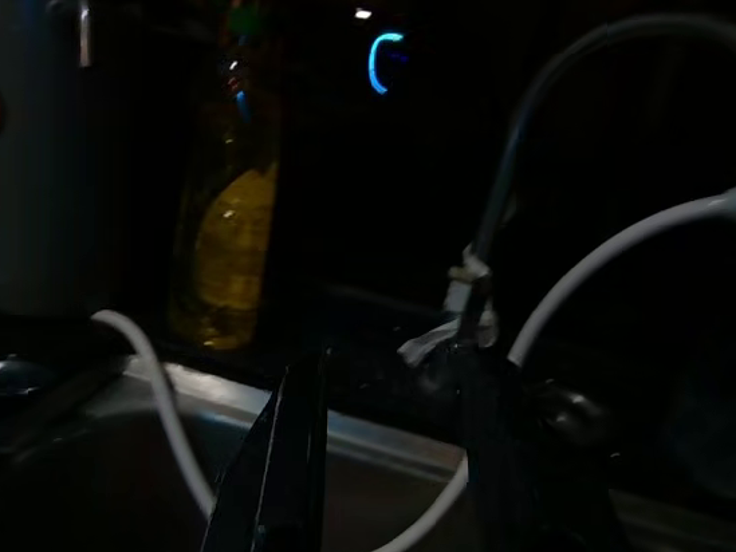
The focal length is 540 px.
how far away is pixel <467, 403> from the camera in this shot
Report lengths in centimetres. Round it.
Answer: 10 centimetres from the camera.
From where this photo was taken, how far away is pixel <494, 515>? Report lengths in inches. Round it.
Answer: 3 inches, roughly.
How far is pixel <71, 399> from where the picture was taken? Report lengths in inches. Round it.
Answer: It's about 15 inches away.
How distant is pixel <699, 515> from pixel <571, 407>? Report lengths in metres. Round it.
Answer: About 0.11 metres.
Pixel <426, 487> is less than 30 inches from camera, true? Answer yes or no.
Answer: yes
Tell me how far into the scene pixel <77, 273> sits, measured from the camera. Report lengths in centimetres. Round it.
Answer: Somewhere near 42 centimetres.
